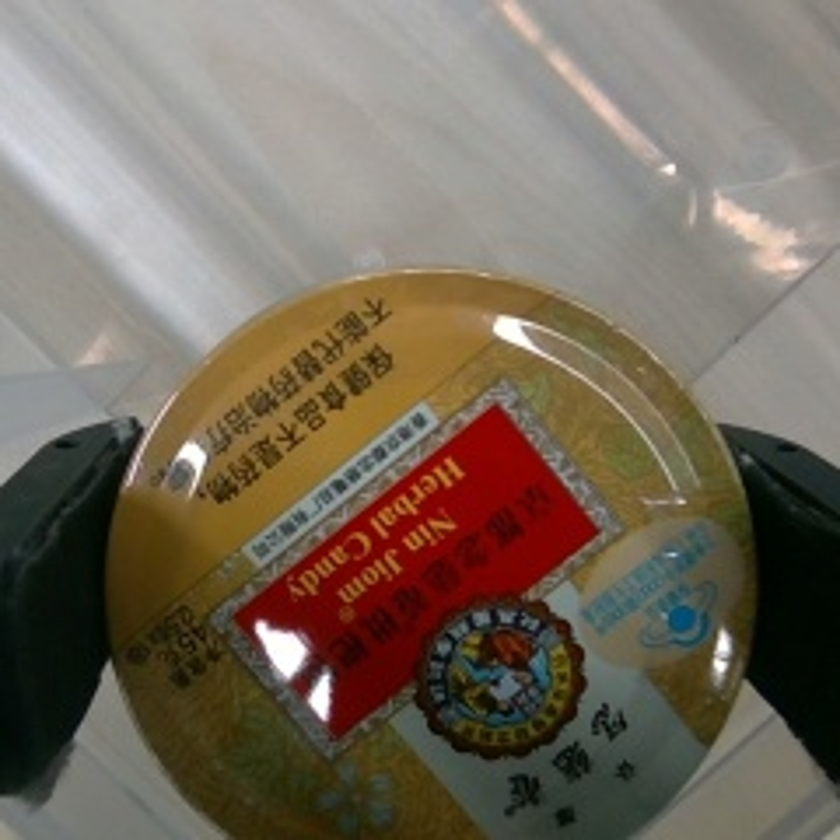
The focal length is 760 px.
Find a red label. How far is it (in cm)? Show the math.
Position in the image: (470, 530)
Edges: (282, 682), (549, 466)
Span in the image = √((549 − 282)² + (682 − 466)²) = 343 px
Physical span ≈ 3.1 cm
Distance = focal length × physical span / span in the image = 760 × 3.1 / 343 = 6.9 cm
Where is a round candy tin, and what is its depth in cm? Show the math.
Position in the image: (435, 586)
Edges: (110, 554), (750, 554)
Span in the image = 750 − 110 = 640 px
Physical span ≈ 5.9 cm
Distance = focal length × physical span / span in the image = 760 × 5.9 / 640 = 7.0 cm
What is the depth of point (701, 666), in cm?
7.0
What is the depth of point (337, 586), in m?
0.069
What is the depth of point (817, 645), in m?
0.071
